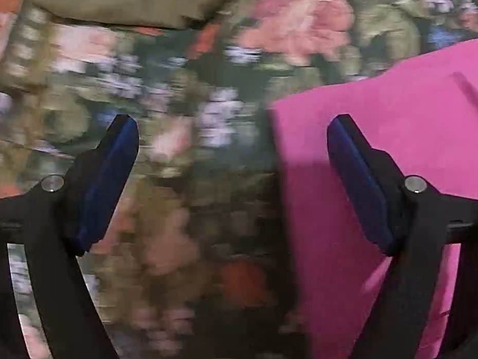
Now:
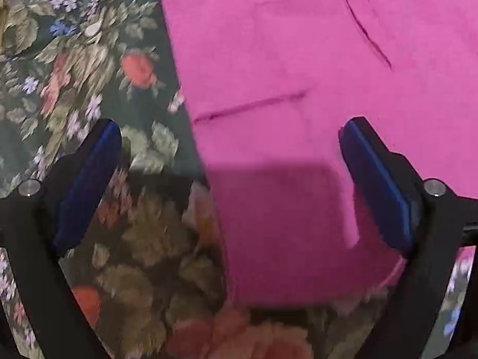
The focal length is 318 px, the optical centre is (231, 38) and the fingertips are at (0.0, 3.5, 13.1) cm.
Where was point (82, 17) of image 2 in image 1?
[147, 110]
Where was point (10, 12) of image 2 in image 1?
[52, 92]
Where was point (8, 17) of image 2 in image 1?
[49, 98]
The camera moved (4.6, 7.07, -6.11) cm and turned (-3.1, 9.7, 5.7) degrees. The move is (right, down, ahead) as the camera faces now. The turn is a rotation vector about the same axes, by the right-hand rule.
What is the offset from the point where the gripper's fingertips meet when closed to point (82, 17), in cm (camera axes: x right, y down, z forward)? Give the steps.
Same point in image 1: (147, 110)
Lens distortion: noticeable, but triangulation still works here
Corrected for the turn = (147, 110) rotated by (3.1, -9.7, -5.7) degrees = (95, 107)
Disparity in y = 107 - 17 = 90 px
Pixels from centre = 107 - 38 = 69 px
Depth = (focal length * move down - pixels from centre * move ahead) / disparity = (318 * 7.07 - 69 * (-6.11)) / 90 = (2248.26 - (-421.59)) / 90 = 2669.85 / 90 = 29.7 cm
Right of the camera ~ -15.1 cm
Down from the camera ~ -2.1 cm
Offset = (right, down, depth) - fingertips = (-15.1, -2.1, 29.7) - (0.0, 3.5, 13.1) = (-15.1, -5.6, 16.6) cm
Between the fingers? no
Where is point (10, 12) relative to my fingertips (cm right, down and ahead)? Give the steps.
Same point in image 1: (52, 92)
Lens distortion: too large to triangulate
Depth ~ 25.0 cm
Right of the camera ~ -21.2 cm
Down from the camera ~ -2.5 cm
Offset = (right, down, depth) - fingertips = (-21.2, -2.5, 25.0) - (0.0, 3.5, 13.1) = (-21.2, -6.0, 11.9) cm
Between the fingers? no
